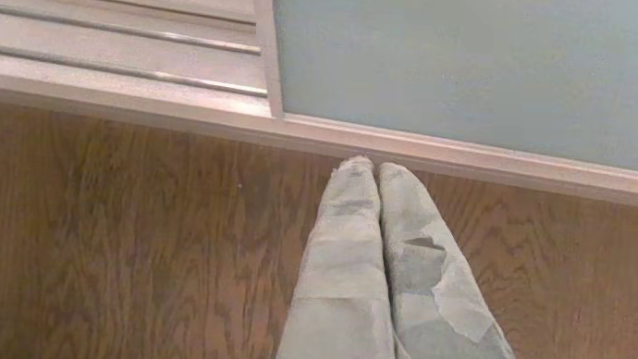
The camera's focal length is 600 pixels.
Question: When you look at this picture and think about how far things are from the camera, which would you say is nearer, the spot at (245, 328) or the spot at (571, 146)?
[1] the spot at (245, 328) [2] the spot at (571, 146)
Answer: [2]

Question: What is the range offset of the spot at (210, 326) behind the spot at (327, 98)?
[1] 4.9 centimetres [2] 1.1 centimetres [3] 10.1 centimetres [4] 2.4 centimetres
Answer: [3]

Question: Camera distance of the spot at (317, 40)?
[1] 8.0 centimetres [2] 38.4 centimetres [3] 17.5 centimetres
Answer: [2]

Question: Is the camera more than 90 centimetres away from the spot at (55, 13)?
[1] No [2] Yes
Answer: [1]

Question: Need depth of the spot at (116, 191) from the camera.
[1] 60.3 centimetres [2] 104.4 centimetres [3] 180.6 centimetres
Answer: [1]

